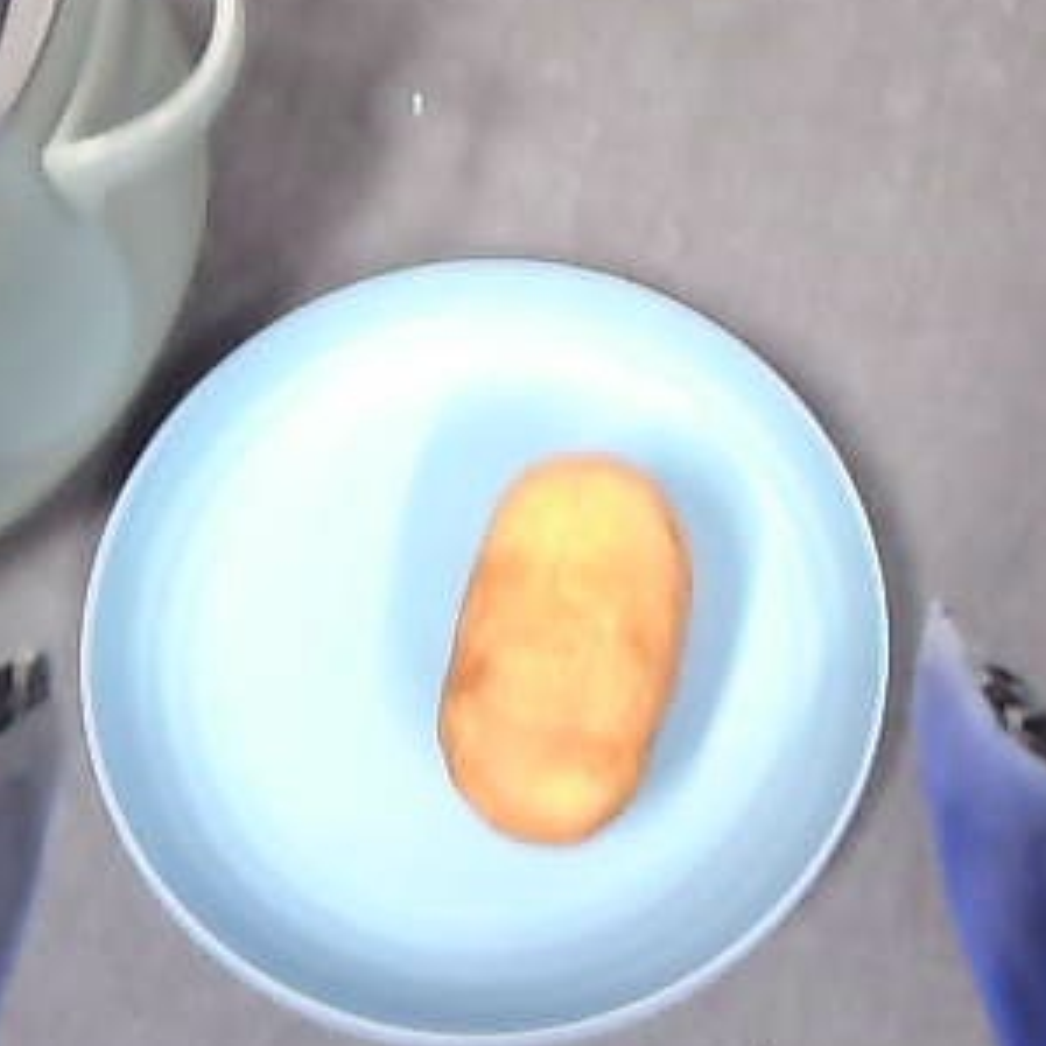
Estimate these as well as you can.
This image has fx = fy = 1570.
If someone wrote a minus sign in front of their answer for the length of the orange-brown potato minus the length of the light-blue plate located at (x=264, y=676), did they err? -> No.
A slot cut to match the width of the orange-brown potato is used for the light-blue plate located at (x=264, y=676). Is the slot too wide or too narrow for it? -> Too narrow.
